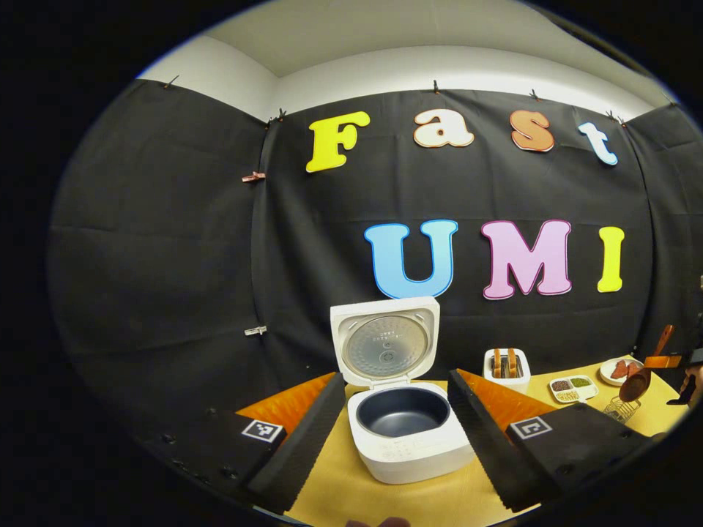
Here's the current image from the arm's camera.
closer one? the spot at pixel x=204, y=209 / the spot at pixel x=497, y=420 Answer: the spot at pixel x=497, y=420
Please give distance of the spot at pixel x=481, y=185 from the spot at pixel x=283, y=98. (in cm) Answer: 121.3 cm
Who is nearer to the camera, the spot at pixel x=283, y=98 or the spot at pixel x=481, y=185? Answer: the spot at pixel x=481, y=185
Any idea how far the spot at pixel x=204, y=209 is from the spot at pixel x=263, y=301? (in cm) Answer: 49.0 cm
which one closer to camera, the spot at pixel x=263, y=301 or the spot at pixel x=387, y=379? Answer: the spot at pixel x=387, y=379
